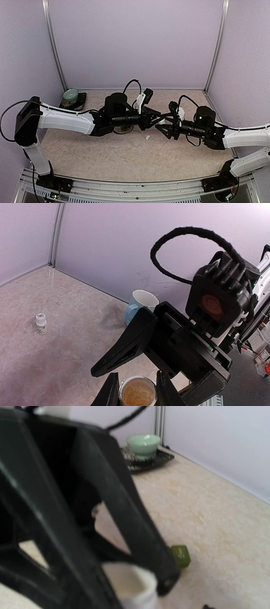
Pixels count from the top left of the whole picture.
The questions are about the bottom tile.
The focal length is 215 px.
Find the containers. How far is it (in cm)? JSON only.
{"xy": [180, 555], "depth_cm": 35.2}
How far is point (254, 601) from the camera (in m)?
0.298
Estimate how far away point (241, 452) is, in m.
0.591
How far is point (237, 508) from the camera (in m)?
0.506
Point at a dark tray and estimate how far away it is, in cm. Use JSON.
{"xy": [162, 459], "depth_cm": 71.3}
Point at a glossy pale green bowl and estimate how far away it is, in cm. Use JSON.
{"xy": [143, 443], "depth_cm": 72.9}
